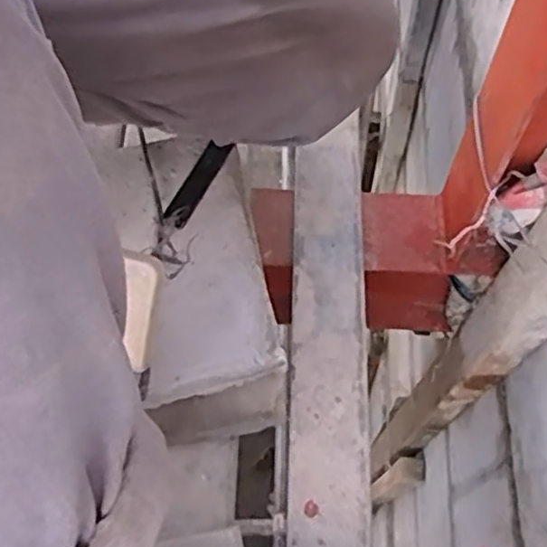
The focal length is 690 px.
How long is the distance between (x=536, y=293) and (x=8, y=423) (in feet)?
1.684

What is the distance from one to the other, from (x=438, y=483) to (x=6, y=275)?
135.0 centimetres

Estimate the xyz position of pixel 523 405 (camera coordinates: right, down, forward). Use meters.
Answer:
(0.287, 0.148, 0.809)

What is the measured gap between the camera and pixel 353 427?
0.675 meters

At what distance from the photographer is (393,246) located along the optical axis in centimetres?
80.7

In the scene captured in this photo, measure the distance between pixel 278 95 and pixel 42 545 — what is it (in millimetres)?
386

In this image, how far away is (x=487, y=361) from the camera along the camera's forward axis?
0.820m

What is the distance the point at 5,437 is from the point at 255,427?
0.424 m

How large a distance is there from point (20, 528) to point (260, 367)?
1.130 feet

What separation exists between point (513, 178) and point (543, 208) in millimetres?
44

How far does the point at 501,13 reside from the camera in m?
0.912

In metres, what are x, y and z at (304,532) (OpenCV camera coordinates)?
(0.028, 0.227, 0.643)

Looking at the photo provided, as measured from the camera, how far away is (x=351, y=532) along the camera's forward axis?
640 millimetres

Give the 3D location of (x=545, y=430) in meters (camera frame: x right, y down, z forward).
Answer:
(0.283, 0.160, 0.735)

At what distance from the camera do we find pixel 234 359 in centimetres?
59.1

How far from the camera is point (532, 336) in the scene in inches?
28.60

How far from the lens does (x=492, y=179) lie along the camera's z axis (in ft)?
1.973

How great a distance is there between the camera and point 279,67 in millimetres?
538
